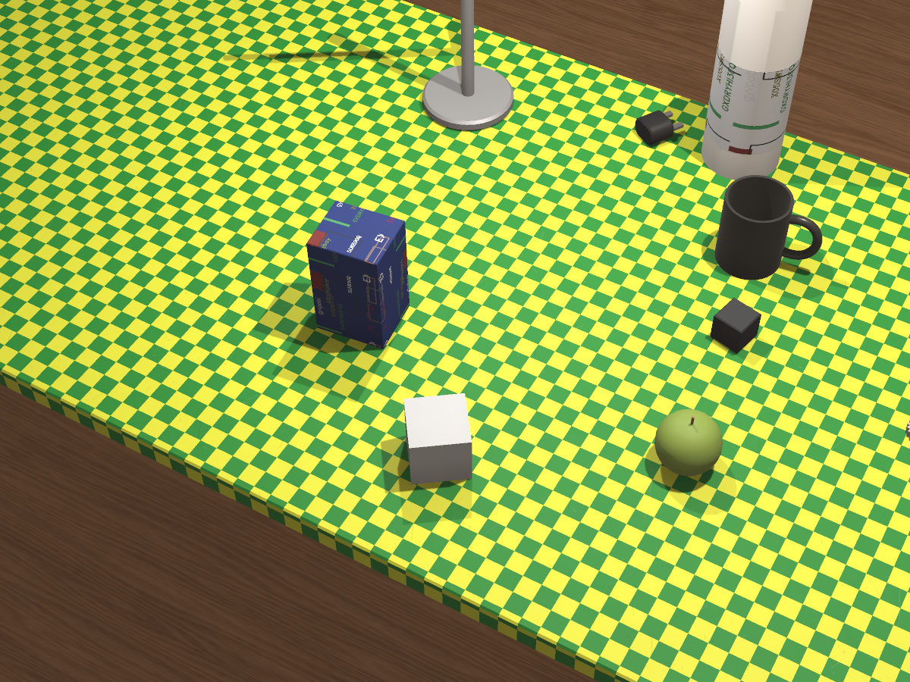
**how far away is pixel x=450, y=72 from the camera in this shot
Answer in feet. A rough figure will do. Just the number.**
6

**Depth of the box seen at x=359, y=273 from the viewer? Answer in feet. A rough figure will do. Just the number.**
5

**Tell me if the block seen at x=735, y=325 is nearer to the camera than 3 feet.**
No

**Pixel x=799, y=563 is how far from the camera? Answer in feet. A rough figure will do. Just the number.**
4

**Depth estimate for the mug seen at x=759, y=239, please. Answer in feet. A rough figure will do. Just the number.**
5

